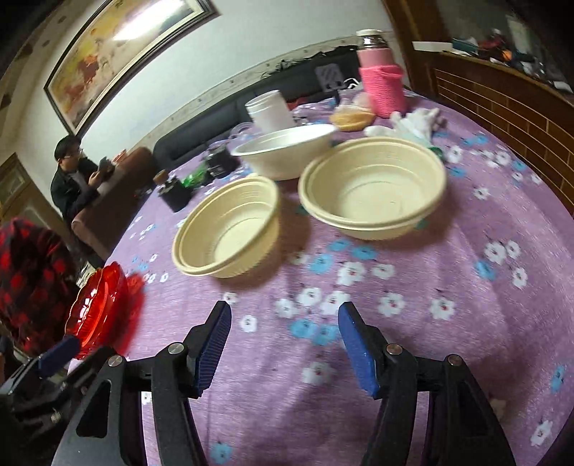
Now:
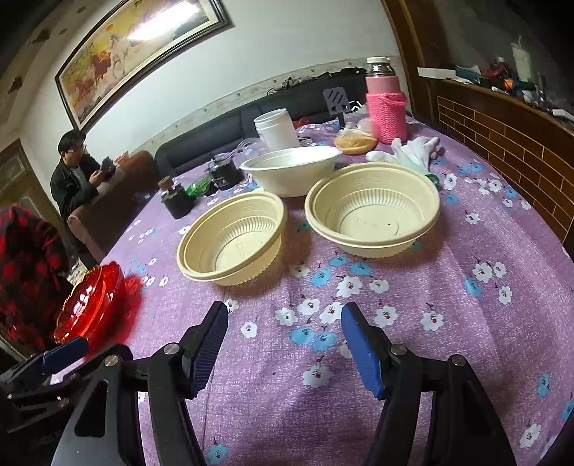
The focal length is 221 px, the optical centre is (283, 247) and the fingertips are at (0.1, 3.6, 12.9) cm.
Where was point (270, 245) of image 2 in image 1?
[266, 232]
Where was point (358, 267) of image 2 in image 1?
[360, 251]
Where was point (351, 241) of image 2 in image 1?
[351, 223]
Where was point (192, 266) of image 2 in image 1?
[188, 260]
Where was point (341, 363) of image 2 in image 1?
[343, 358]
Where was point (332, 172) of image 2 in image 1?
[328, 151]
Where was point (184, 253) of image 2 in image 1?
[180, 248]
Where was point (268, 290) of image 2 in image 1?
[266, 280]
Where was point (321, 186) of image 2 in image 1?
[317, 166]
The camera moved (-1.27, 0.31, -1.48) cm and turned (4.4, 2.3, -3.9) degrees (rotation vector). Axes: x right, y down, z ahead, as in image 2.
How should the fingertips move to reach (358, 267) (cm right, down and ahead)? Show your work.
Same point in image 1: (360, 251)
Lens distortion: small
With the camera's turn undone = (360, 251) rotated by (-4.4, -2.3, 3.9) degrees = (350, 273)
Shift in x = 350 - 358 = -8 px, too small to triangulate
Estimated depth ≈ 21.1 cm
Right of the camera ≈ 7.5 cm
Down from the camera ≈ 2.0 cm
From the fingertips = (right, down, depth) - fingertips = (7.5, 2.0, 21.1) - (0.1, 3.6, 12.9) = (7.4, -1.6, 8.2) cm
Between the fingers? no
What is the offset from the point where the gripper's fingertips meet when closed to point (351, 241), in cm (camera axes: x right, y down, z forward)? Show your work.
Same point in image 1: (351, 223)
Lens distortion: small
With the camera's turn undone = (351, 223) rotated by (-4.4, -2.3, 3.9) degrees = (342, 245)
Shift in x = 342 - 351 = -9 px, too small to triangulate
Estimated depth ≈ 17.8 cm
Right of the camera ≈ 5.7 cm
Down from the camera ≈ -0.5 cm
From the fingertips = (right, down, depth) - fingertips = (5.7, -0.5, 17.8) - (0.1, 3.6, 12.9) = (5.6, -4.1, 4.9) cm
Between the fingers? no
